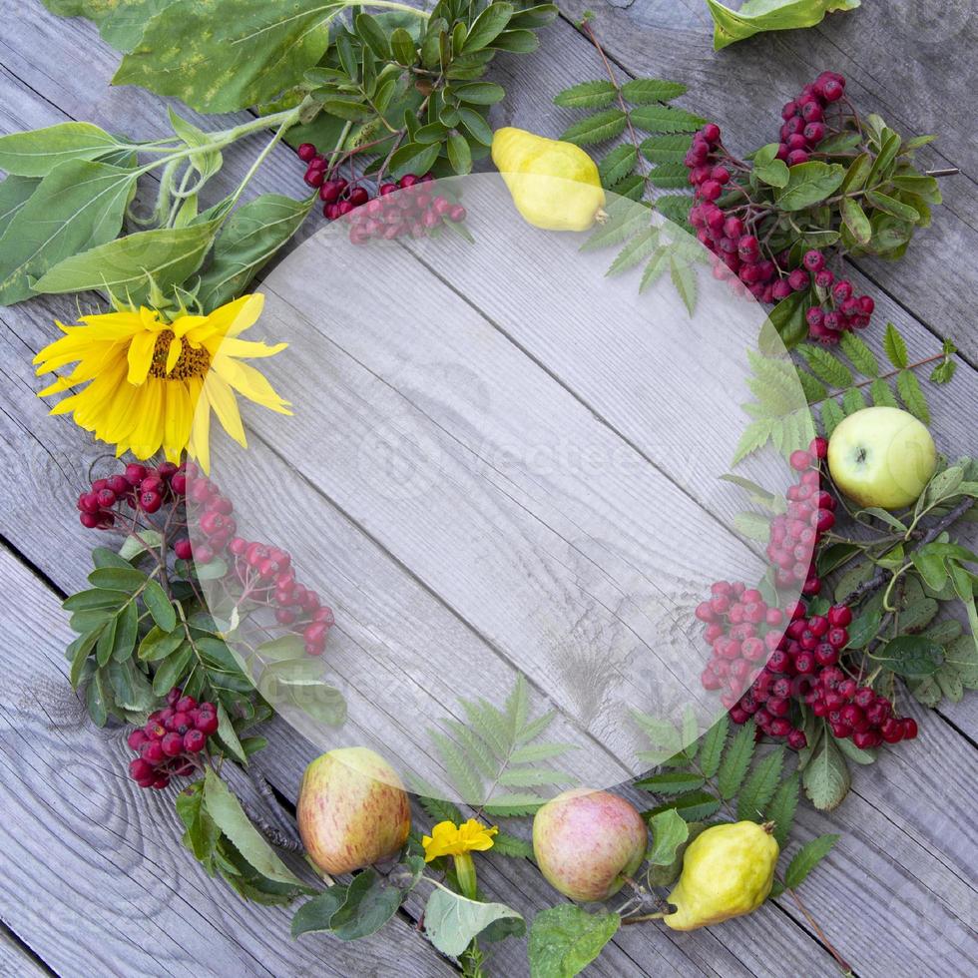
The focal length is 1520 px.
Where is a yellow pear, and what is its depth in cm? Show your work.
Position in the image: (549, 180)
Edge pixels: (493, 134), (599, 220)
Size in pixels = √((599 − 493)² + (220 − 134)²) = 136 px
Physical size ≈ 7.4 cm
Distance = focal length × physical size ÷ size in pixels = 1520 × 7.4 ÷ 136 = 82.7 cm
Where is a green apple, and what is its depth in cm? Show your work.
Position in the image: (881, 457)
Edge pixels: (828, 447), (935, 466)
Size in pixels = √((935 − 828)² + (466 − 447)²) = 109 px
Physical size ≈ 5.8 cm
Distance = focal length × physical size ÷ size in pixels = 1520 × 5.8 ÷ 109 = 80.9 cm
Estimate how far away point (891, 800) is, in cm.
84.4
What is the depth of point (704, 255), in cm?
81.5
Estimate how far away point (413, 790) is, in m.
0.817
